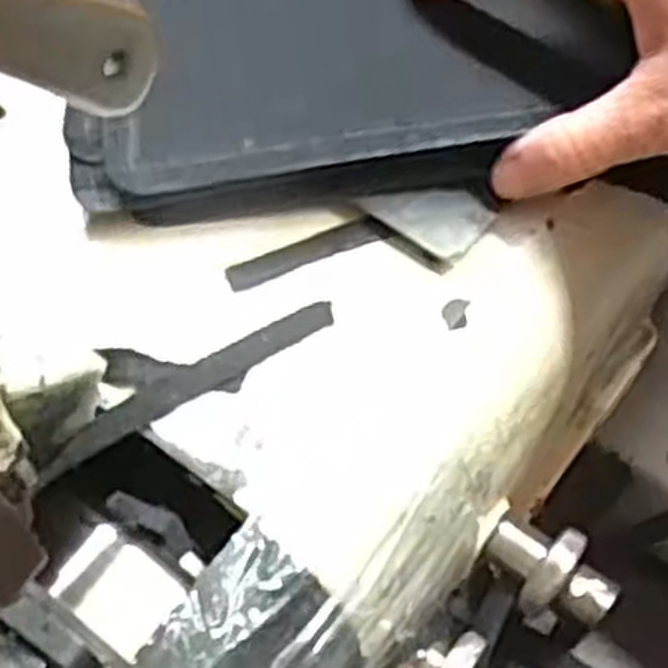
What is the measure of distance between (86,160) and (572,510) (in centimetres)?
24.1

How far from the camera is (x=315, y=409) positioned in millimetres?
311

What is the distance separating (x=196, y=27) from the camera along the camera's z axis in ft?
1.146

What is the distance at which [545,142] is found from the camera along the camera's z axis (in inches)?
12.61

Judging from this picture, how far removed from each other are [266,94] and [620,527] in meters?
0.232

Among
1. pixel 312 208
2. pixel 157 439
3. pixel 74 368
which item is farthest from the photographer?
pixel 312 208

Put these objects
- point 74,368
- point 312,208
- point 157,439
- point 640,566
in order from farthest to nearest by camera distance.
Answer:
point 640,566 > point 312,208 > point 157,439 > point 74,368

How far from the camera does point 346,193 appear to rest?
13.52 inches

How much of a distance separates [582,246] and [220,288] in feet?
0.402

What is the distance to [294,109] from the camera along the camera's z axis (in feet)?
1.096

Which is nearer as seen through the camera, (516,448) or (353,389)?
(353,389)

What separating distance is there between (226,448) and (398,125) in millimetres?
111

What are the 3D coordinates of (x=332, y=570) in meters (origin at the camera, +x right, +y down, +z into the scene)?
(0.000, 0.067, 0.301)

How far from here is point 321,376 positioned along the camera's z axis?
315 millimetres

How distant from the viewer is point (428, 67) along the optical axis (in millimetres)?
339

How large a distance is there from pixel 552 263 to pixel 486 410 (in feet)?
0.180

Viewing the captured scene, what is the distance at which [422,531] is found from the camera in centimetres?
31.9

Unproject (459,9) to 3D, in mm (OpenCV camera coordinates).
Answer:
(41, -106, 360)

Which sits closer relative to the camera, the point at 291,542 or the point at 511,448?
the point at 291,542

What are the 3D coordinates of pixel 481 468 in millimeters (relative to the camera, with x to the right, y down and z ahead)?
(47, 42, 339)

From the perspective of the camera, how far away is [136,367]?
31.1cm

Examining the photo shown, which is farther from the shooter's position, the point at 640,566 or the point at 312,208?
the point at 640,566

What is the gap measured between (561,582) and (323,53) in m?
0.194
